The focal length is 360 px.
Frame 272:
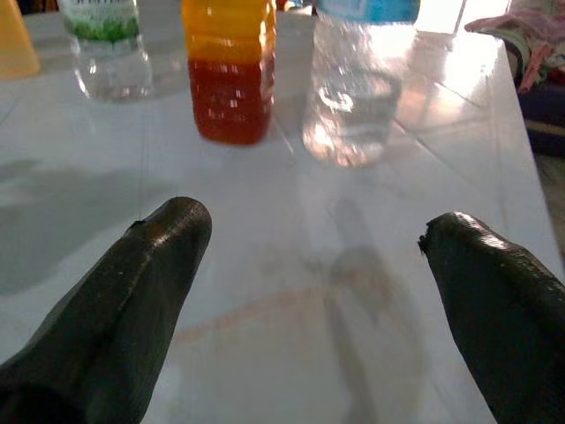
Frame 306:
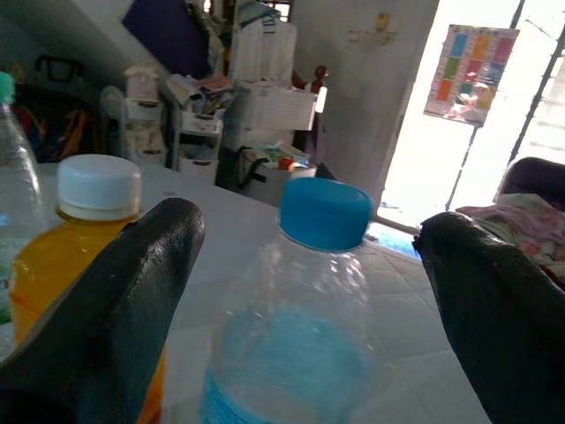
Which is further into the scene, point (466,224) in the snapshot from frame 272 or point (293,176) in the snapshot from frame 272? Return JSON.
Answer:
{"estimate": "point (293,176) in the snapshot from frame 272"}
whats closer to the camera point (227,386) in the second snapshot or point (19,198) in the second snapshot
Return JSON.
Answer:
{"estimate": "point (227,386) in the second snapshot"}
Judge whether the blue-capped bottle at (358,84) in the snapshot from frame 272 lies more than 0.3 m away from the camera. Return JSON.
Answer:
{"estimate": false}
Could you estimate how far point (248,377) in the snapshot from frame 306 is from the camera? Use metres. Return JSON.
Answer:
{"estimate_m": 0.119}
